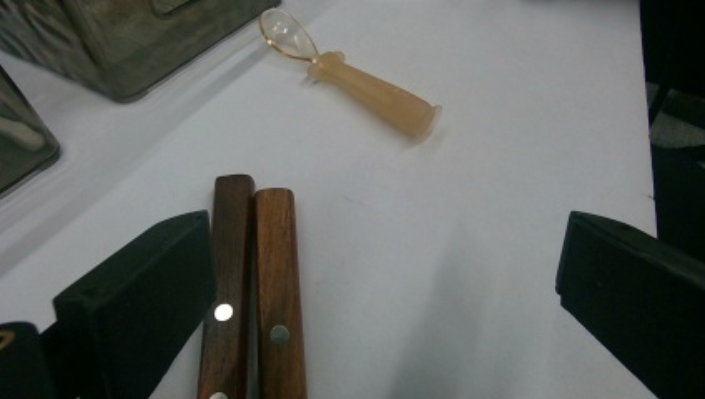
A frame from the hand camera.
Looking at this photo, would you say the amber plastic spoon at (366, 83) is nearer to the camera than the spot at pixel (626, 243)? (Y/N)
N.
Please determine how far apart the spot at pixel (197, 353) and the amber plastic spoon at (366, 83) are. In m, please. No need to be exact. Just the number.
0.15
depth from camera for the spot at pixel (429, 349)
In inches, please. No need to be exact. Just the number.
5
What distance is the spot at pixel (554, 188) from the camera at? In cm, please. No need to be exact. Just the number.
18
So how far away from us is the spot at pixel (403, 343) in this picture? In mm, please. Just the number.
127
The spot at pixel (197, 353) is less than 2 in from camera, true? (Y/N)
N.
